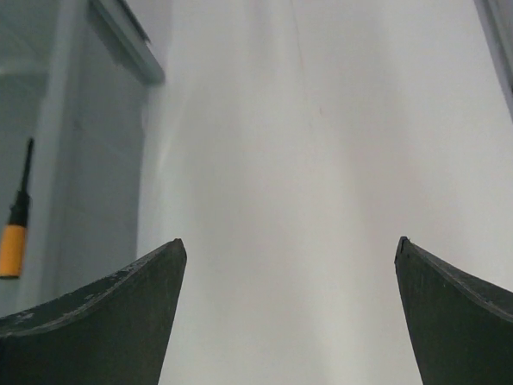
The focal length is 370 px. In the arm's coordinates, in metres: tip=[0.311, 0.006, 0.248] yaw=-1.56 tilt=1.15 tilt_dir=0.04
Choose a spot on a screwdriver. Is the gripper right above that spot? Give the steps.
Screwdriver: at (15, 230)
Going straight down, the gripper lands at: (308, 283)
Offset right in the picture ≈ -0.304 m
Offset up in the picture ≈ 0.053 m
Picture right, in the arm's axes = (cos(yaw), sin(yaw)) = (cos(-1.56), sin(-1.56)) = (0.011, -1.000)
Picture up, in the arm's axes = (-sin(yaw), cos(yaw)) = (1.000, 0.011)
Move = offset right × picture right + offset up × picture up = -0.304 × (0.011, -1.000) + 0.053 × (1.000, 0.011) = (0.050, 0.305) m
Goal = tip + move = (0.311, 0.006) + (0.050, 0.305) = (0.361, 0.311) m
Distance to move = √(0.050² + 0.305²) = 0.309 m
Lined up (within 0.02 m)? 0.309 ≥ 0.02, so no
